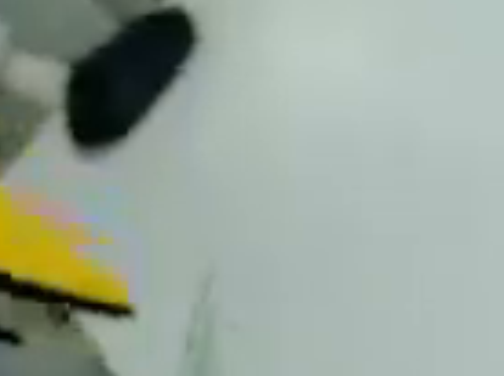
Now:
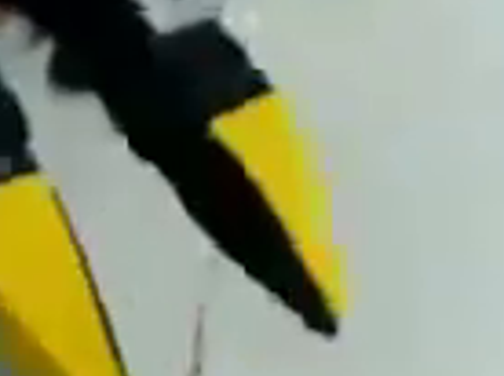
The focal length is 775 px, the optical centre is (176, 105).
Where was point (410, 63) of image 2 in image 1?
[445, 0]
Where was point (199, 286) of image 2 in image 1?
[292, 350]
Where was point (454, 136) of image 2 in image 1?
out of view
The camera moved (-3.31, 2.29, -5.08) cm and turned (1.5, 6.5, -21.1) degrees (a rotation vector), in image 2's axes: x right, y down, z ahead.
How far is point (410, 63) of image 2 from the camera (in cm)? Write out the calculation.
Match in image 1: (445, 0)
Lens distortion: too large to triangulate
Estimated depth ≈ 40.1 cm
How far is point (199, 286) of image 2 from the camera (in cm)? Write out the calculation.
Match in image 1: (292, 350)
Lens distortion: too large to triangulate
Estimated depth ≈ 31.6 cm
